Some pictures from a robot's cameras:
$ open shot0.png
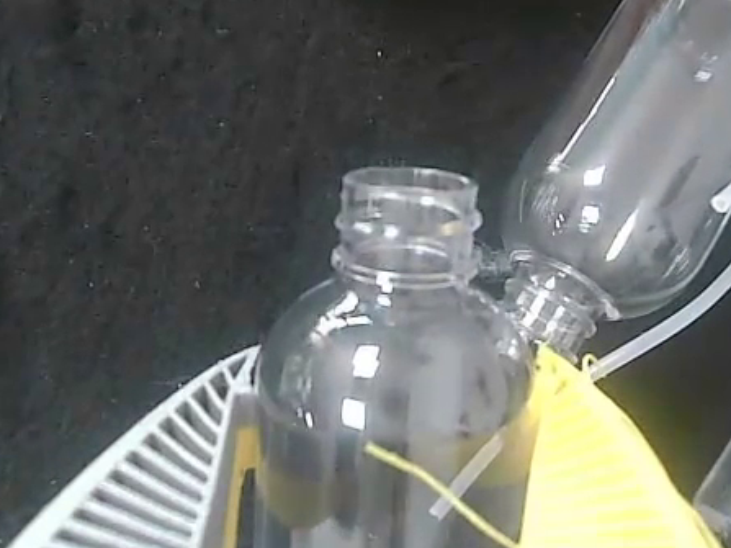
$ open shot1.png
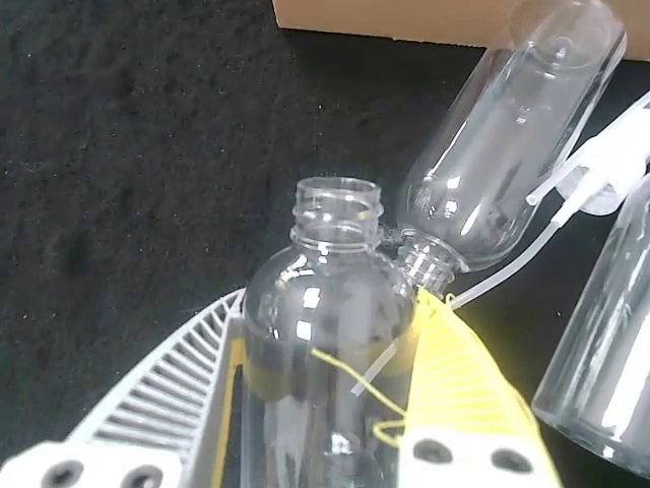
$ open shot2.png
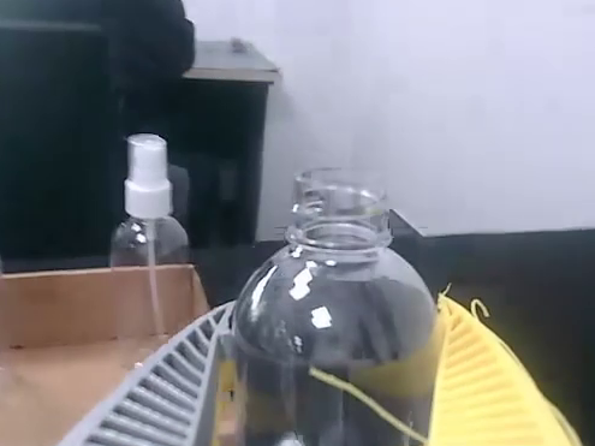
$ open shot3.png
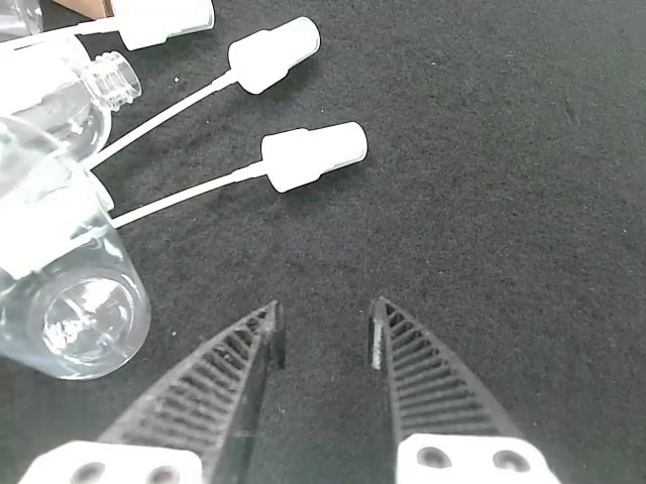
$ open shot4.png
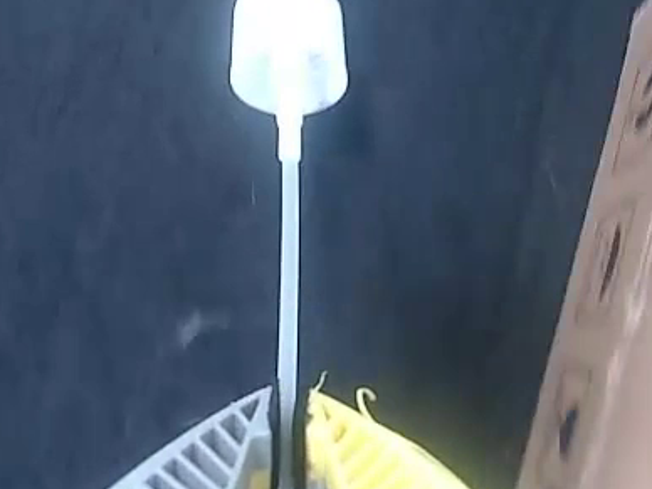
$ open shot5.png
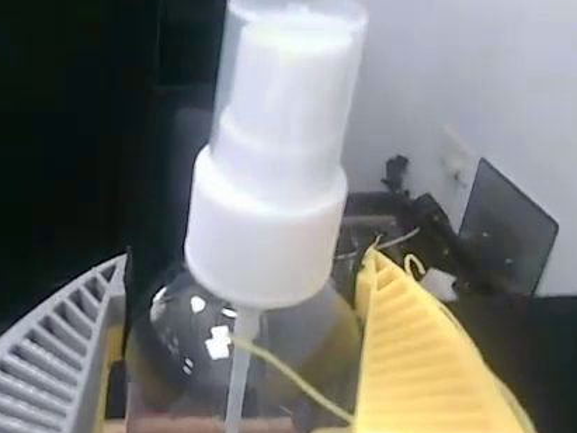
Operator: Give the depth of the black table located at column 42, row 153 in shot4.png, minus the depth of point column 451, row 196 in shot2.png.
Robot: -40.2 inches.
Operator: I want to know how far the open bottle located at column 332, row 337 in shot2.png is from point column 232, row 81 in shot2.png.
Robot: 55.8 inches.
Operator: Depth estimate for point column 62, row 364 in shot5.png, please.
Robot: 3.7 inches.
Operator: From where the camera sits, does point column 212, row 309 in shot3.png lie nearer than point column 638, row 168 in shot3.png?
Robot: Yep.
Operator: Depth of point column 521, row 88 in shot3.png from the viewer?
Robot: 9.4 inches.
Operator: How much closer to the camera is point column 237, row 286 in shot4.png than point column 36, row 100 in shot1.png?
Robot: 1.4 inches.
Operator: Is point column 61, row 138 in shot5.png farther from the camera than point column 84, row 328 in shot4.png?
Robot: Yep.
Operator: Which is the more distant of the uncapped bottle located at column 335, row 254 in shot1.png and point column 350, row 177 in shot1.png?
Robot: Point column 350, row 177 in shot1.png.
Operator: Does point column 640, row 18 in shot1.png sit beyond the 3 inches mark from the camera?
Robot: Yep.
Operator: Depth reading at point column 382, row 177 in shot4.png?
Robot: 6.7 inches.
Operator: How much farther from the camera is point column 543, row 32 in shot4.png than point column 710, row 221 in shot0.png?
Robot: 1.0 inches.
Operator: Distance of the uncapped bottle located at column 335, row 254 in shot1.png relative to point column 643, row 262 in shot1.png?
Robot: 4.0 inches.
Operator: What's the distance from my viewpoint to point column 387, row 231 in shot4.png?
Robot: 6.6 inches.
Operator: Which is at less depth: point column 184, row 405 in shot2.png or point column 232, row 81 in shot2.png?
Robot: Point column 184, row 405 in shot2.png.
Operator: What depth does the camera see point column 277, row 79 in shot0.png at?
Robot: 7.5 inches.
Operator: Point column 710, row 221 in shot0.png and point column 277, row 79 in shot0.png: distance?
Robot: 4.3 inches.
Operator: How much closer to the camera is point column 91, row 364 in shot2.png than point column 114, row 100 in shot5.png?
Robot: 3.9 inches.
